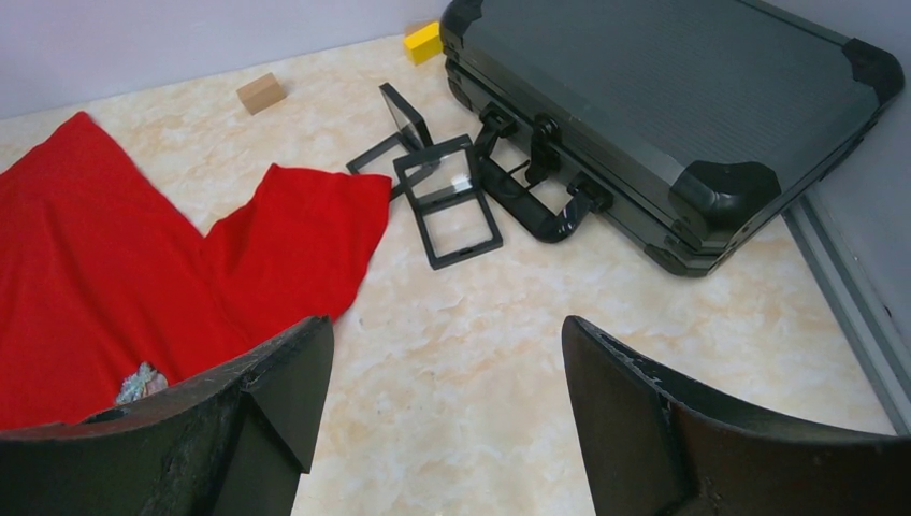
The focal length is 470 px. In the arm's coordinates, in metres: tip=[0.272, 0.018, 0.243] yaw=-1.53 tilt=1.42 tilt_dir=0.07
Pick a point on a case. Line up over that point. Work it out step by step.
Case: at (688, 106)
Spot straight below the gripper: (505, 450)
Offset right in the image ≈ 0.155 m
Offset up in the image ≈ 0.212 m
Image right, in the arm's axes = (cos(yaw), sin(yaw)) = (cos(-1.53), sin(-1.53)) = (0.041, -0.999)
Image up, in the arm's axes = (-sin(yaw), cos(yaw)) = (0.999, 0.041)
Move = offset right × image right + offset up × image up = 0.155 × (0.041, -0.999) + 0.212 × (0.999, 0.041) = (0.218, -0.146) m
New position = tip + move = (0.272, 0.018) + (0.218, -0.146) = (0.490, -0.128) m
Distance to move = √(0.218² + (-0.146)²) = 0.262 m
Lined up before the move (within 0.02 m)? 0.262 ≥ 0.02, so no
